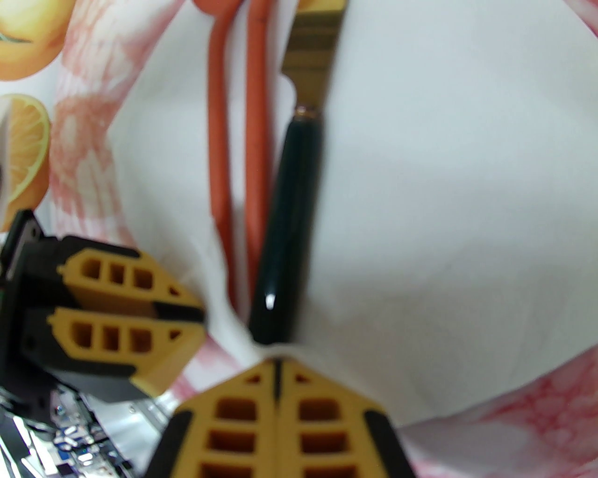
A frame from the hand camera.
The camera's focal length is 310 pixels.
Measuring sideways from the napkin at 451,286, which edge of the frame, right or left, could a ruler reach only in the longest distance? left
To centre the napkin at 451,286 in the frame, would a right or left pan of the camera help? right
